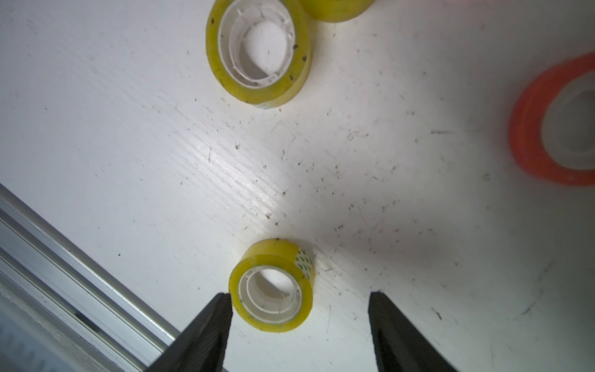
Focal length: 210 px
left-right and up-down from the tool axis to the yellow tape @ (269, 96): Left: 1.4cm, up: 7.8cm
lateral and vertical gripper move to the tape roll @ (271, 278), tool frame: Left: 1.8cm, down: 2.3cm
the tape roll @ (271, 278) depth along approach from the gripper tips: 3.2cm
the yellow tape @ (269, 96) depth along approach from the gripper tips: 4.1cm
